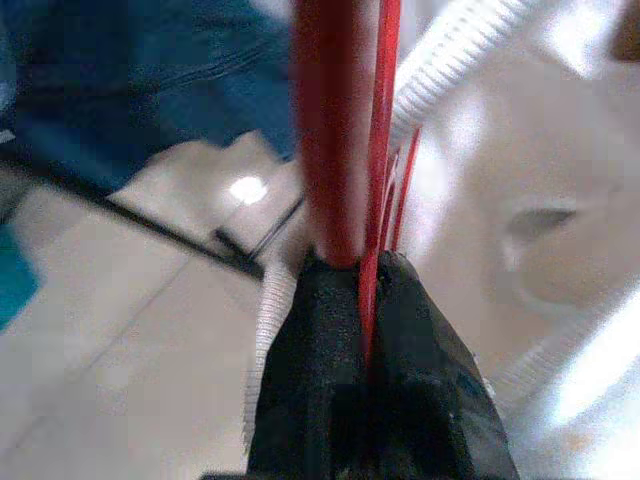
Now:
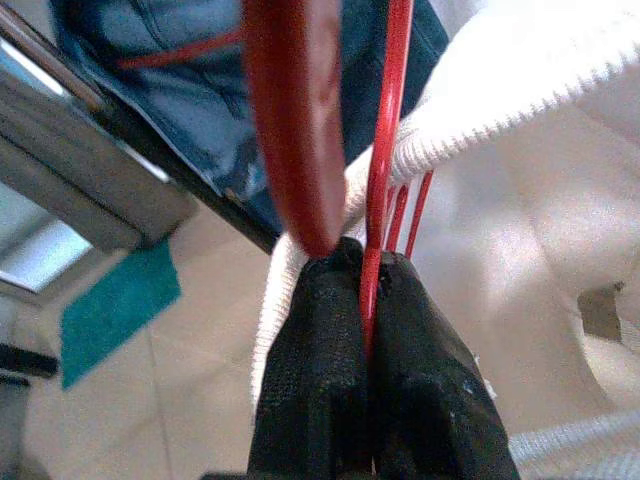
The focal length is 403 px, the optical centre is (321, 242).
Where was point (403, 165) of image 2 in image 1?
moved
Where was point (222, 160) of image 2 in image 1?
out of view
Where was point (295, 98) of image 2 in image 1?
moved
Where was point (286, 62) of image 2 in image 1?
moved
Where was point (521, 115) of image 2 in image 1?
moved
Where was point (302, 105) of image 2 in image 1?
moved
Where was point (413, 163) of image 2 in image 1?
moved
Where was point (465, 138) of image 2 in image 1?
moved
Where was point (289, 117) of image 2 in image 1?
moved
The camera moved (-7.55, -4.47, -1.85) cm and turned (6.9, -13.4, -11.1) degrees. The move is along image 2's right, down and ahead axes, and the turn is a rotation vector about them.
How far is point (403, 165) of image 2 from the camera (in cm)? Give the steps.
Match in image 1: it moved, so can't triangulate
Estimated depth ≈ 8.2 cm
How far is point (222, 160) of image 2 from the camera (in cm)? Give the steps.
Match in image 1: out of view, so can't triangulate
Estimated depth ≈ 39.8 cm
